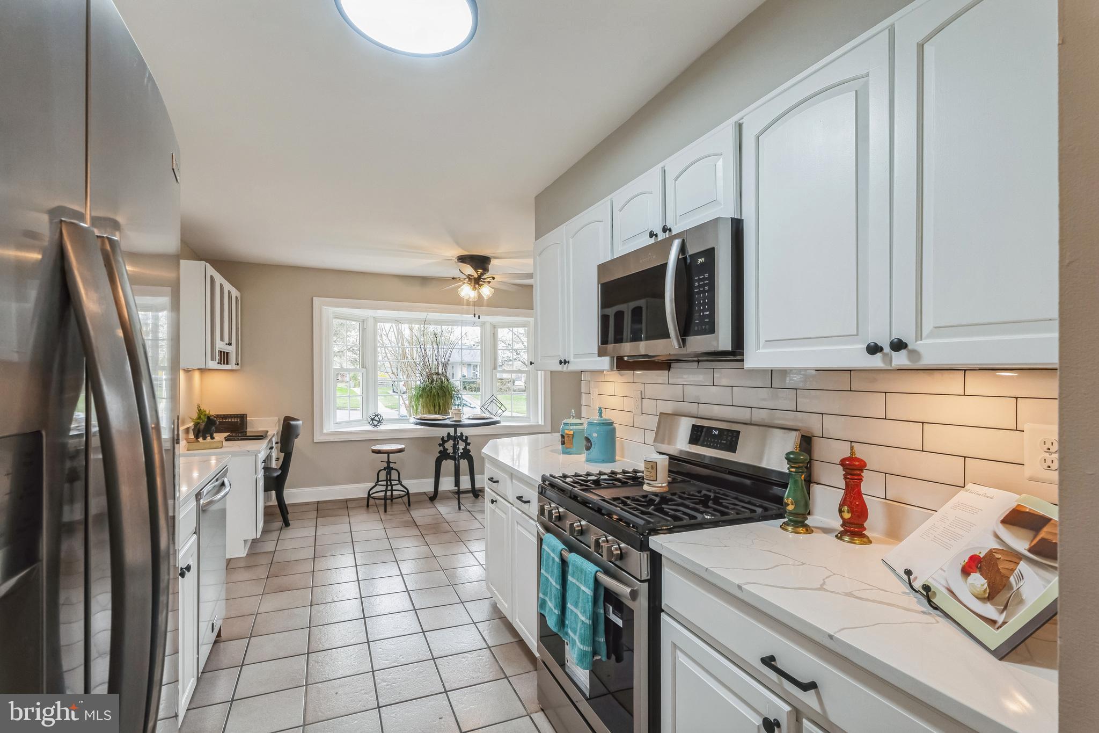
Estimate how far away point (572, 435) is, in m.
2.714
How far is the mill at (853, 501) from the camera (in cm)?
140.6
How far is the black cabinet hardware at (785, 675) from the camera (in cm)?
100.2
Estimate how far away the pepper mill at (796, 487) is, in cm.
142.9
